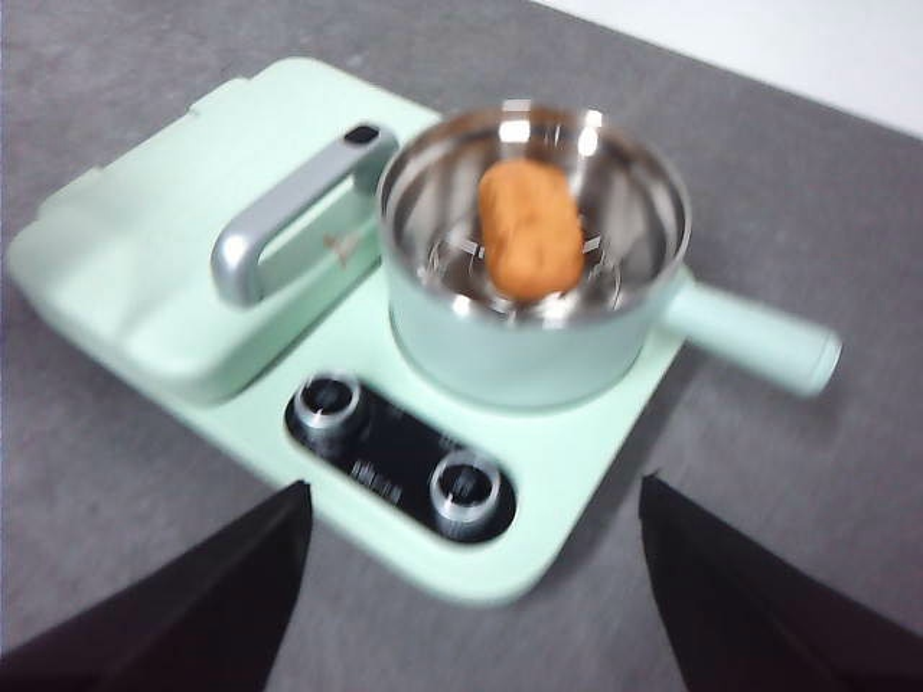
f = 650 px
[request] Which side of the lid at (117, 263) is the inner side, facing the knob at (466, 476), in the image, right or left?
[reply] Right.
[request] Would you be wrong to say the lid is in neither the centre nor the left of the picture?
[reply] Yes.
